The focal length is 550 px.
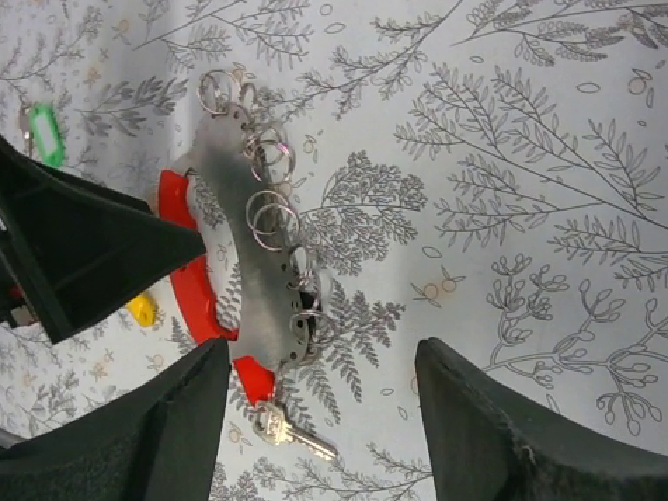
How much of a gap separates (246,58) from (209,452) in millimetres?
236

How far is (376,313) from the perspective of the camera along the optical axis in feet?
0.866

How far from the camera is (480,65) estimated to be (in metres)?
0.237

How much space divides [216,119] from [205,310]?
0.358ft

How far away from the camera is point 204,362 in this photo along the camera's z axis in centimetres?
12.3

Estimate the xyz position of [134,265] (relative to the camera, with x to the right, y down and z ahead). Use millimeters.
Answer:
(-94, 7, 257)

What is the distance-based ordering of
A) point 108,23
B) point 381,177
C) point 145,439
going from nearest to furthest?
point 145,439
point 381,177
point 108,23

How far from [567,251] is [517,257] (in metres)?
0.020

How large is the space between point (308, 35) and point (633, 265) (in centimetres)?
18.7

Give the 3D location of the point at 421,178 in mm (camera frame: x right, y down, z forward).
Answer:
(40, -32, 251)

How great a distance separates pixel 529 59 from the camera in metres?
0.227

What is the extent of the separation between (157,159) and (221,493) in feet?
0.681

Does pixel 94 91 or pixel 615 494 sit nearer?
pixel 615 494

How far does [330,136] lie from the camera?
0.908ft

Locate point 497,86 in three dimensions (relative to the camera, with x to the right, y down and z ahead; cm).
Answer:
(6.8, -6.8, 23.4)

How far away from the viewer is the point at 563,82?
0.220 m

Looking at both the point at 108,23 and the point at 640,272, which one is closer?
the point at 640,272

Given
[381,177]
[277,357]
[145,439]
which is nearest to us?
[145,439]

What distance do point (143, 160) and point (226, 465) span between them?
19.5cm

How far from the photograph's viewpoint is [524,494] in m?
0.071

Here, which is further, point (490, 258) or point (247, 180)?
point (247, 180)

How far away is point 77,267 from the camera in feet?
0.781

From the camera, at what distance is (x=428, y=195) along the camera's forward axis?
0.250 meters
